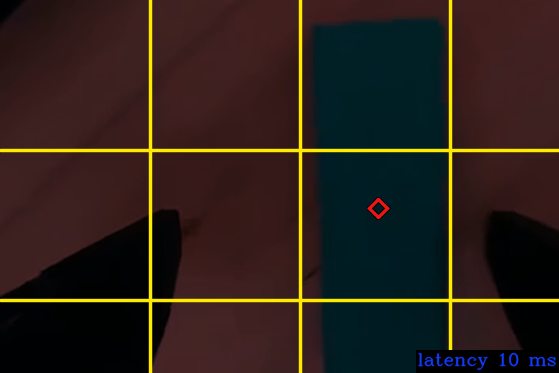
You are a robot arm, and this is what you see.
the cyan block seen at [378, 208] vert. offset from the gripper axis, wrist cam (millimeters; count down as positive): -8
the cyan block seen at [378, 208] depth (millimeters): 100
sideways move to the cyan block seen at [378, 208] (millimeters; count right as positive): 6
